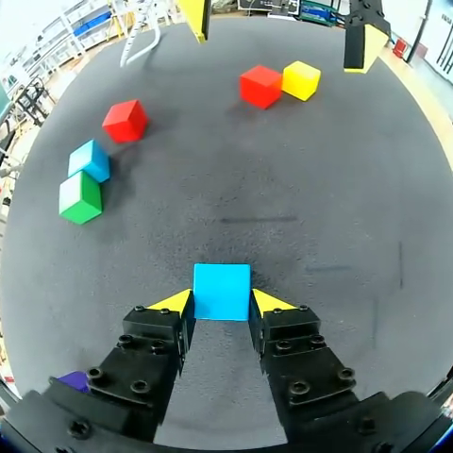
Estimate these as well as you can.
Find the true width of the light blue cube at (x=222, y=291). around 29 millimeters
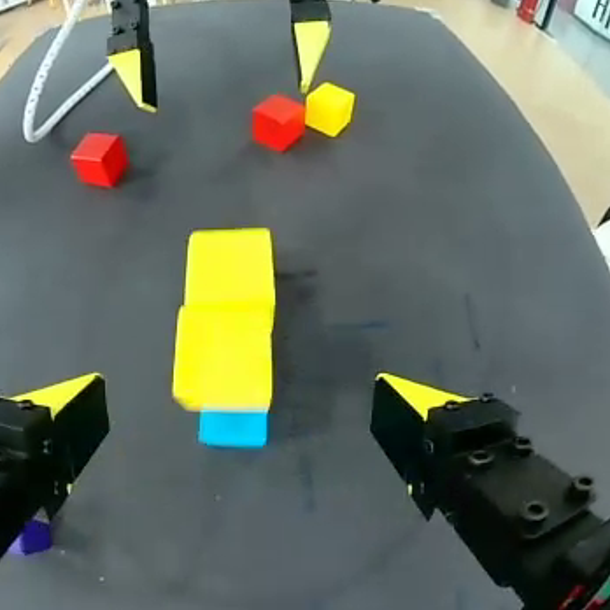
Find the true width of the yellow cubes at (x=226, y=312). around 31 millimeters
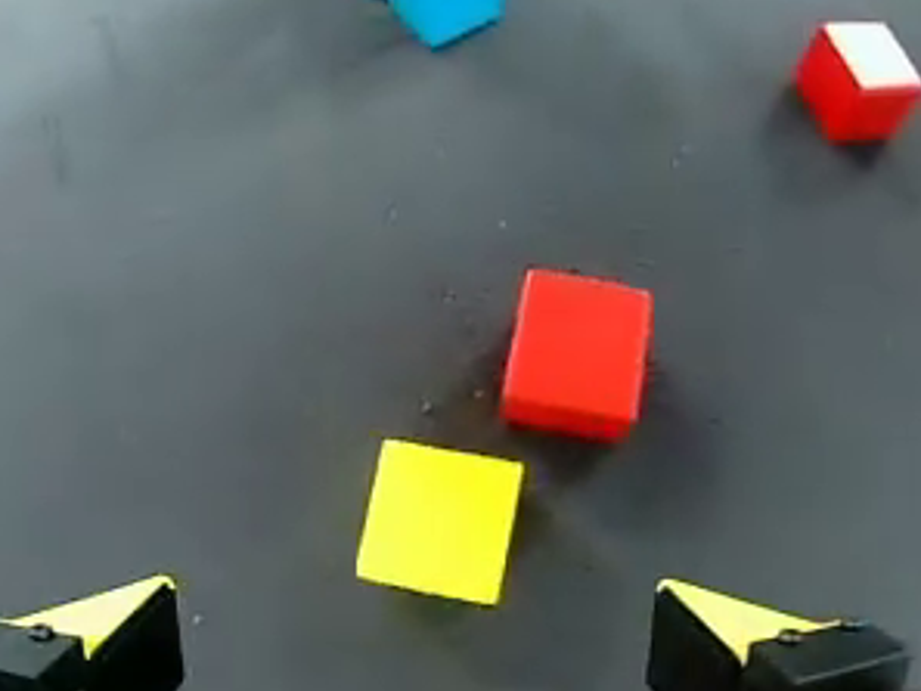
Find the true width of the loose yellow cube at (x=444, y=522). around 31 millimeters
